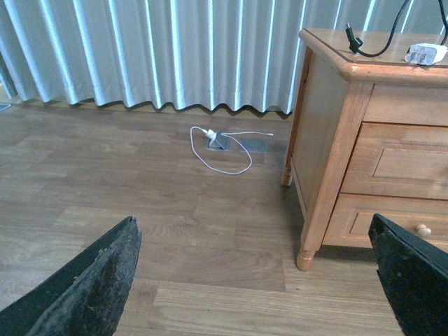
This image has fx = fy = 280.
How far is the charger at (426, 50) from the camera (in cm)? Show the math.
Real size ≈ 2.9 cm
Endpoints: (426, 43), (426, 65)
Size in pixels = 65 − 43 = 22 px
Depth = focal length × real size ÷ size in pixels = 280 × 2.9 ÷ 22 = 36.9 cm
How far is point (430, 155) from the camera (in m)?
0.48
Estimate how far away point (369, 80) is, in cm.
40.6
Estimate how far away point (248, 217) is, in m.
0.88
